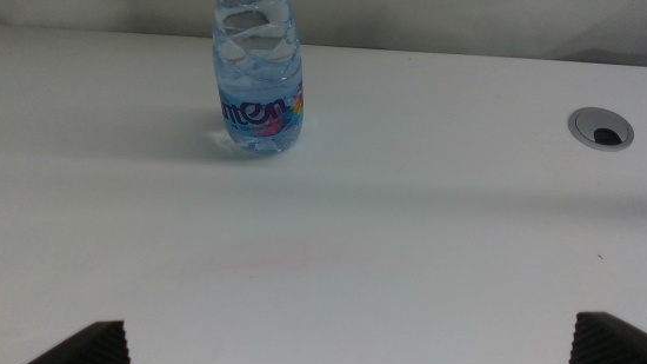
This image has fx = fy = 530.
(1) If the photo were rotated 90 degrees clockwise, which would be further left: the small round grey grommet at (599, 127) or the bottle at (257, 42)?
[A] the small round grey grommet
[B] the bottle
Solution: [A]
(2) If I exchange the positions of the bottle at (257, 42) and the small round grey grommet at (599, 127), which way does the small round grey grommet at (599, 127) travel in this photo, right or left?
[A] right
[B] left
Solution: [B]
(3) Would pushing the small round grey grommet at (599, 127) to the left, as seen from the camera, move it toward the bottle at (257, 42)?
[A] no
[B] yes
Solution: [B]
